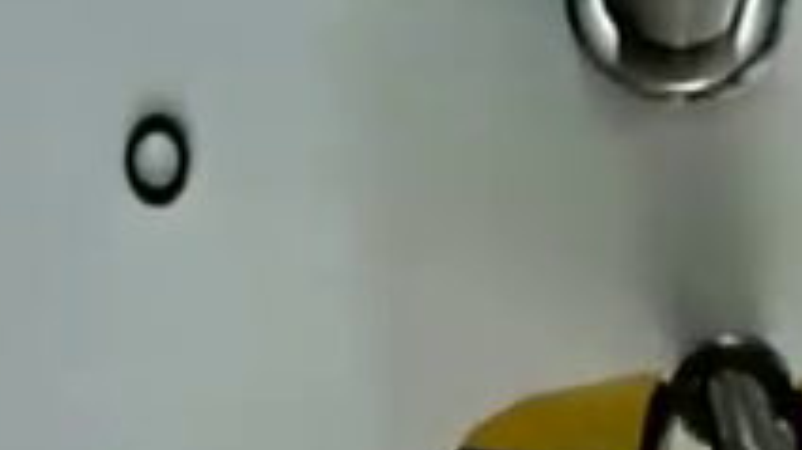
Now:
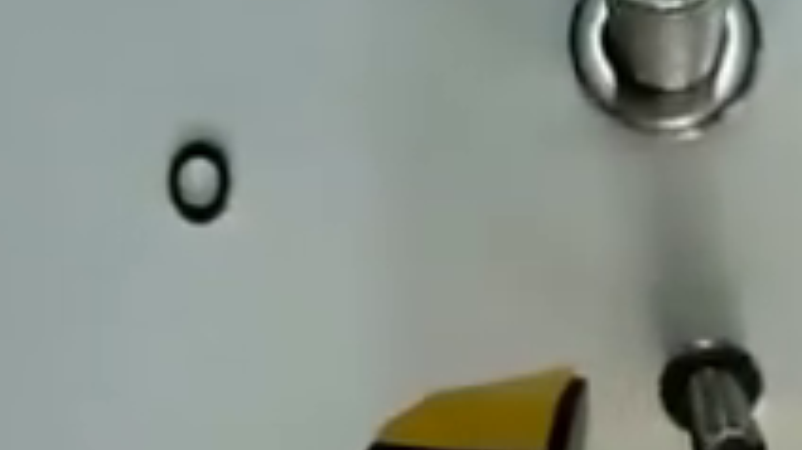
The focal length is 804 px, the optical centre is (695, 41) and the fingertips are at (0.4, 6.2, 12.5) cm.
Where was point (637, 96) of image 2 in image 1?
[644, 56]
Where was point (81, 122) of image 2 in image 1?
[45, 94]
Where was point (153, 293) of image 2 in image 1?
[115, 283]
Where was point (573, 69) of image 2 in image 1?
[569, 29]
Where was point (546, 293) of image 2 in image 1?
[545, 282]
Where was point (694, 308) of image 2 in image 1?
[713, 298]
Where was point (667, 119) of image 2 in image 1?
[679, 82]
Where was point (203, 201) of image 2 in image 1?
[162, 181]
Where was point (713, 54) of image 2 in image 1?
[733, 6]
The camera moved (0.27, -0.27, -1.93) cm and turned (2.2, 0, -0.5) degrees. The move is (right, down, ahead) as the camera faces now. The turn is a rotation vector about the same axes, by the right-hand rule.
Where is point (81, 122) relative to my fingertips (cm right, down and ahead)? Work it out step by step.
In image 1: (45, 94)
Lens distortion: too large to triangulate
Estimated depth ≈ 16.1 cm
Right of the camera ≈ -15.7 cm
Down from the camera ≈ 2.1 cm
Offset = (right, down, depth) - fingertips = (-15.7, 2.1, 16.1) - (0.4, 6.2, 12.5) = (-16.1, -4.1, 3.6) cm
If I closed now, would that point be between the fingertips? no
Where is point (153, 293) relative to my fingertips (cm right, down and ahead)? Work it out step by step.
In image 1: (115, 283)
Lens distortion: too large to triangulate
Estimated depth ≈ 15.1 cm
Right of the camera ≈ -12.8 cm
Down from the camera ≈ 5.9 cm
Offset = (right, down, depth) - fingertips = (-12.8, 5.9, 15.1) - (0.4, 6.2, 12.5) = (-13.2, -0.3, 2.6) cm
If I closed now, would that point be between the fingertips? no
